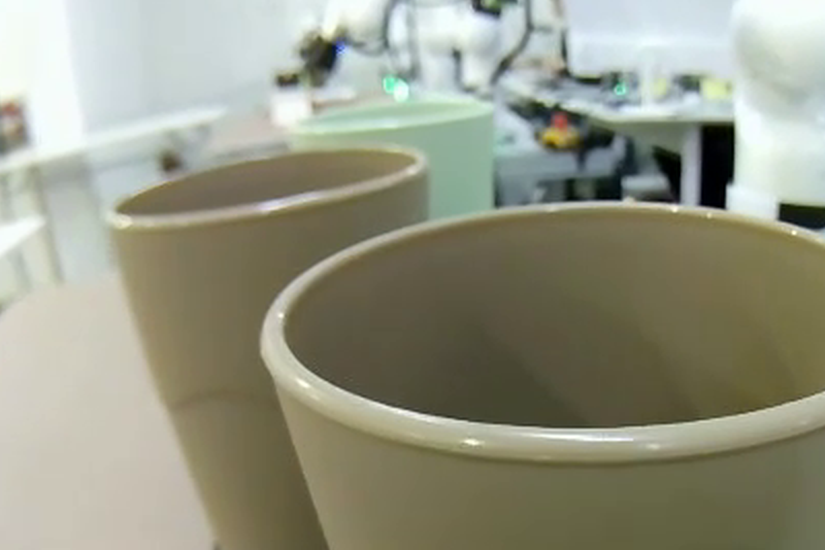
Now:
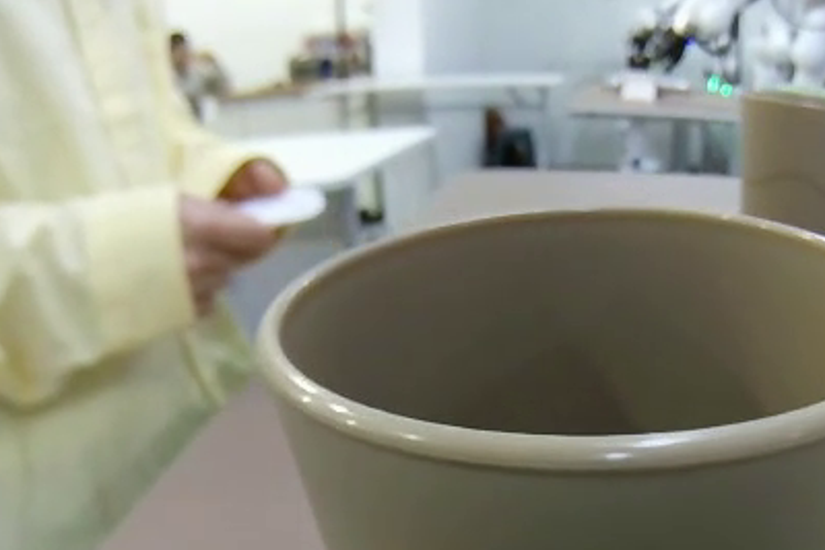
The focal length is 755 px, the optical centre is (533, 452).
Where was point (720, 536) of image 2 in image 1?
on the gripper
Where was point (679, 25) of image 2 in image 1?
[328, 30]
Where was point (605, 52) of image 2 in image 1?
[275, 71]
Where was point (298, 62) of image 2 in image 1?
out of view
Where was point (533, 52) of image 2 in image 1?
[201, 85]
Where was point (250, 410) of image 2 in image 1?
out of view
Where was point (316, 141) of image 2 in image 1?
out of view
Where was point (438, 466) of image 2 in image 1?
moved
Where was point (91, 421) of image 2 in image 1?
out of view
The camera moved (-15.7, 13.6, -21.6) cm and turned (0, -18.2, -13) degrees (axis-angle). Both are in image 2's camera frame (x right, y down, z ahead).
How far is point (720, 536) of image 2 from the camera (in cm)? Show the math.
In image 1: it moves with the camera, so can't triangulate
Estimated depth ≈ 6.3 cm
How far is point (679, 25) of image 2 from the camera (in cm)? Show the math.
In image 1: (328, 30)
Lens distortion: too large to triangulate
Estimated depth ≈ 203.9 cm
